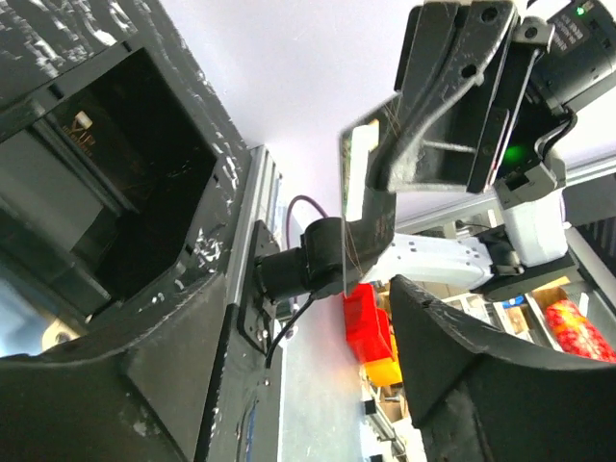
**Tell me how far into the scene pixel 557,240 sits, measured from the camera. Report lengths in centimetres. Roughly is fine.**
45

**what is distance of pixel 223,141 to the camera
Report lengths in centimetres. Roughly is fine.**
55

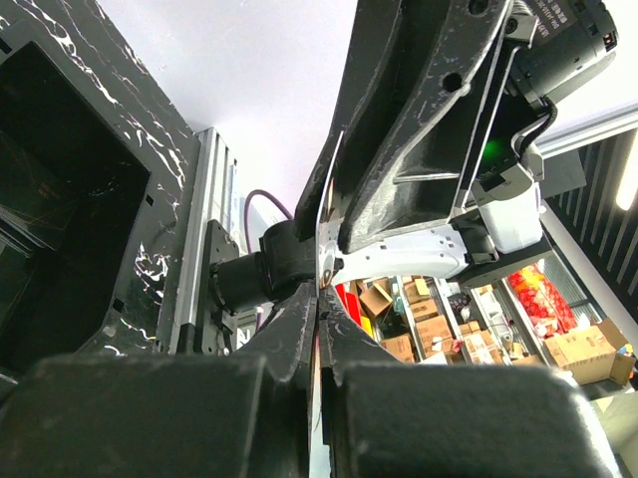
**Tell me how far into the scene pixel 139,271 sits, measured from the camera. Report lengths in centimetres. Roughly is fine.**
36

**what is distance of pixel 609,171 to the camera
Report lengths in centimetres. Roughly is fine.**
329

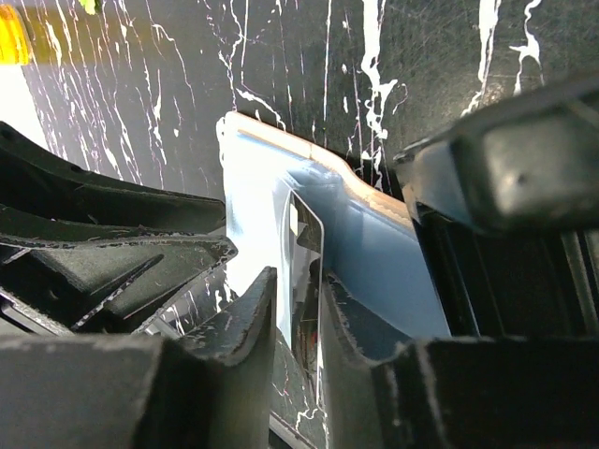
**Tell me how far into the scene pixel 176,78 sits, measured from the camera. Report lengths in centimetres. Roughly is fine.**
21

**what is distance of pixel 341,62 to the camera
Report lengths in centimetres. Roughly is fine.**
13

